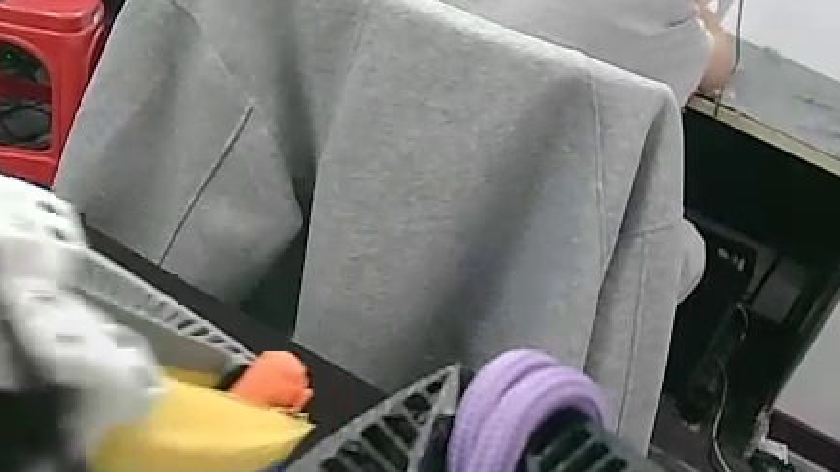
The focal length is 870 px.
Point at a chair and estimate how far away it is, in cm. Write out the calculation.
Pixel: (411, 165)
Opposite edges: (100, 59), (676, 302)
Size in pixels = √((676 − 100)² + (302 − 59)²) = 625 px
Physical size ≈ 57.9 cm
Distance = focal length × physical size / size in pixels = 870 × 57.9 / 625 = 80.6 cm
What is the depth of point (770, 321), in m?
2.09
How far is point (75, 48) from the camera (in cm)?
164.2
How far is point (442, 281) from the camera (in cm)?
82.5
